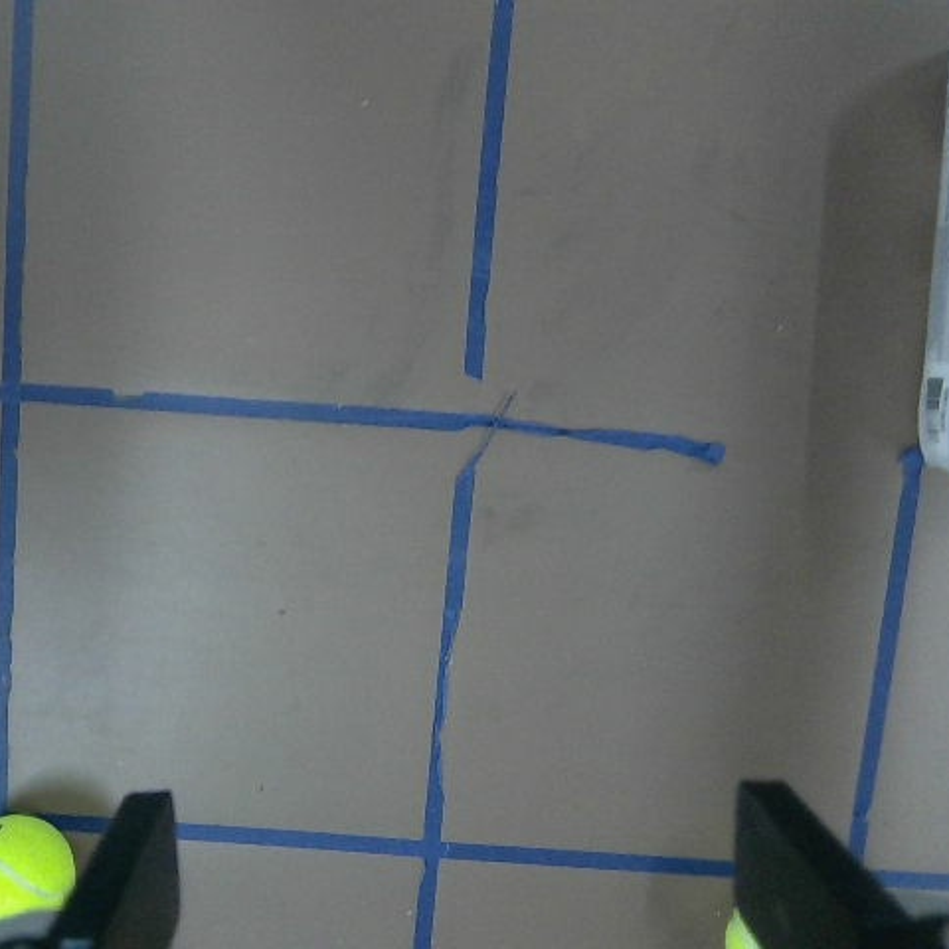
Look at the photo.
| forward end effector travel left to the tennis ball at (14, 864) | 28.5 centimetres. |
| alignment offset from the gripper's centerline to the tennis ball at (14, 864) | 20.0 centimetres left, 16.9 centimetres down. |
